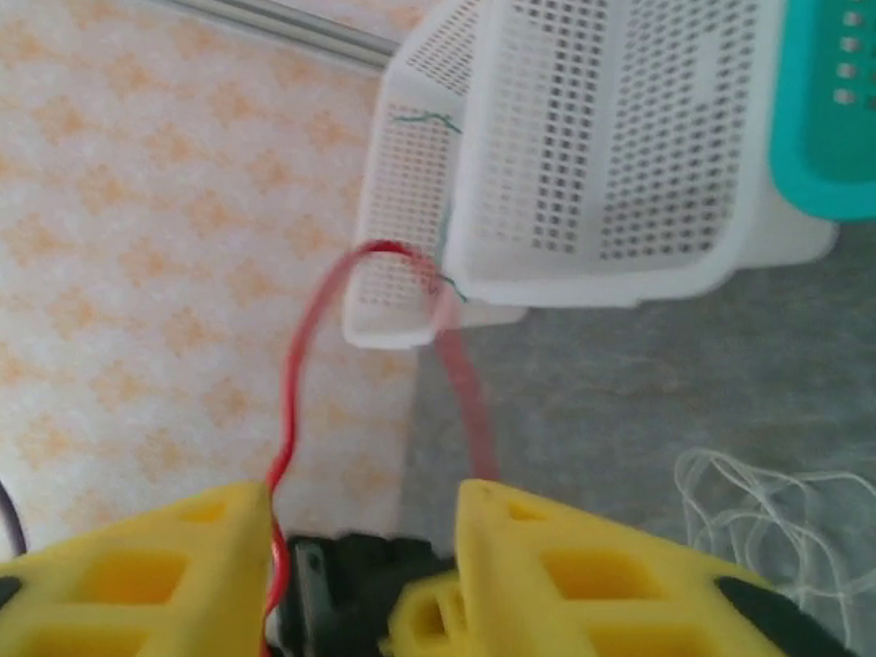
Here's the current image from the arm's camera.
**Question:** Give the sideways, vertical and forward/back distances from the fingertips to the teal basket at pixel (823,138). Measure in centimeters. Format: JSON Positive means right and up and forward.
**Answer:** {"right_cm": 17.5, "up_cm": 1.3, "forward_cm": 16.9}

